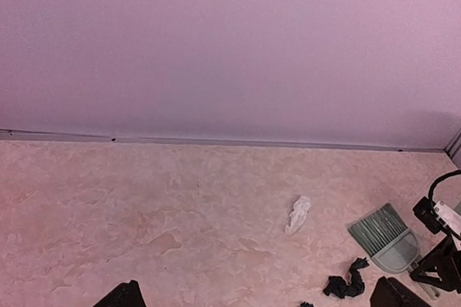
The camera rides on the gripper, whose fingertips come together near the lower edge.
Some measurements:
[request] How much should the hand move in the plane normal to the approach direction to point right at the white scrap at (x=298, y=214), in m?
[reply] 0.069 m to the right, 0.196 m down
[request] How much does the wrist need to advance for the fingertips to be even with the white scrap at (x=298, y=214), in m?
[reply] 0.298 m
